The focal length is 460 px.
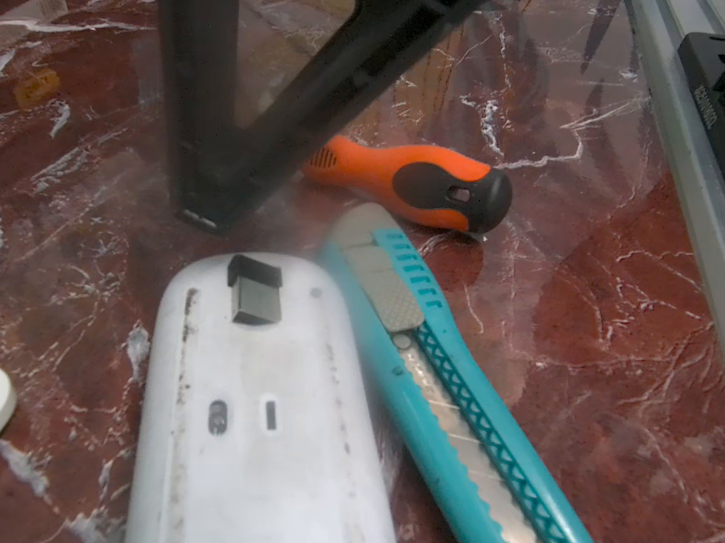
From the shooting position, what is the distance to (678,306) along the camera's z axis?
0.187 metres

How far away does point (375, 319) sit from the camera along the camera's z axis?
139 mm

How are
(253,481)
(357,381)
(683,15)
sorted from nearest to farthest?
1. (253,481)
2. (357,381)
3. (683,15)

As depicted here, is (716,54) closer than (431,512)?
No

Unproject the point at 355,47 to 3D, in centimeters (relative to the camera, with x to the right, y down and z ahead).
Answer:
(-0.2, -3.7, 8.9)

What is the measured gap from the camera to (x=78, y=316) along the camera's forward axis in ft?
0.446

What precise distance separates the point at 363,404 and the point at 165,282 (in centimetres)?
8.6

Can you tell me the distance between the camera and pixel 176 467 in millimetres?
83

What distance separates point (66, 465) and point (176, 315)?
4.7 cm

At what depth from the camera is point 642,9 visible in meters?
0.434

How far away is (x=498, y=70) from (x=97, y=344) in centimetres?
28.6

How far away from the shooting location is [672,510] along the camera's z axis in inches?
5.10

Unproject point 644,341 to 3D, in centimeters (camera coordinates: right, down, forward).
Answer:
(8.8, 2.2, 17.1)

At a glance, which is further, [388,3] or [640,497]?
[640,497]

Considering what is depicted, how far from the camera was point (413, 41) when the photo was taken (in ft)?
0.290

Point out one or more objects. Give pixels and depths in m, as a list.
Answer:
- white mouse (260, 523): 0.080 m
- small black receiver (257, 291): 0.119 m
- orange screwdriver (423, 181): 0.185 m
- teal utility knife (495, 485): 0.116 m

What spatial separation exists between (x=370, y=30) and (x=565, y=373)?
0.113 metres

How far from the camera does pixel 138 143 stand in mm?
213
